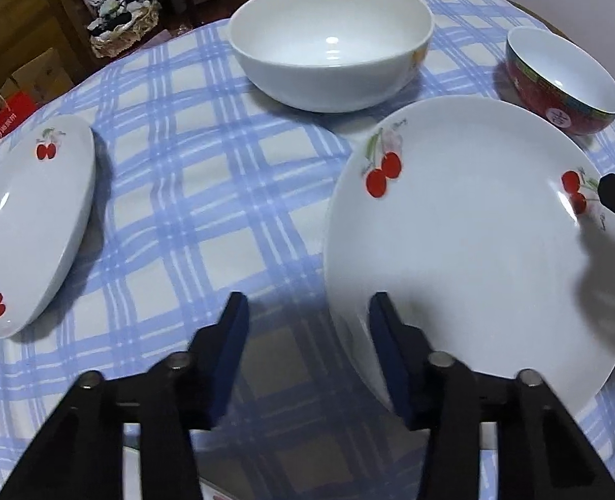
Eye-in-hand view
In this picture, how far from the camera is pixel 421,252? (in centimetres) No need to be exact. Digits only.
15
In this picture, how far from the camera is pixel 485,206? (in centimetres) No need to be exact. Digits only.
15
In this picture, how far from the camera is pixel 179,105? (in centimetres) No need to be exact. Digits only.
20
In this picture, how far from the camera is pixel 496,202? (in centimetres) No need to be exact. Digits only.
15
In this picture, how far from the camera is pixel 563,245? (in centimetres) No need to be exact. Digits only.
14
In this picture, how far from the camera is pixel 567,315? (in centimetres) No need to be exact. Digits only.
13
